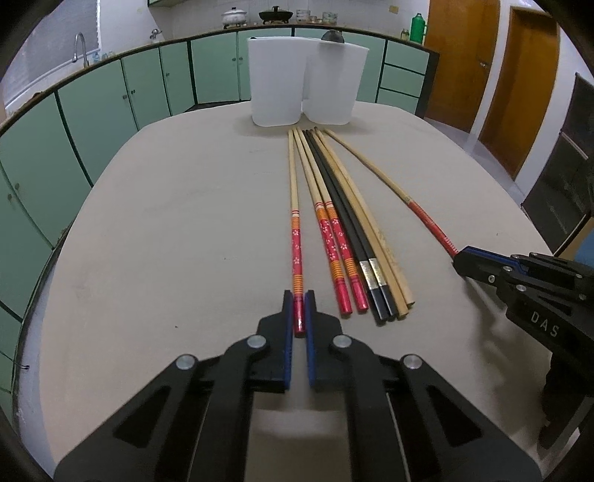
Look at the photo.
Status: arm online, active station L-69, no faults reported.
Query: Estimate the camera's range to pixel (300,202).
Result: About 7.0 inches
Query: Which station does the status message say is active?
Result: The active station is L-69.
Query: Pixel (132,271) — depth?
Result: About 5.1 inches
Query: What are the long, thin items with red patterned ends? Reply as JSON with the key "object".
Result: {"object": "chopsticks"}
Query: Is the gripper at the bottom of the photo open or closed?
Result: Nearly closed
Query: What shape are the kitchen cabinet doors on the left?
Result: Rectangular
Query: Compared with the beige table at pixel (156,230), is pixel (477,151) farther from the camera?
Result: Yep
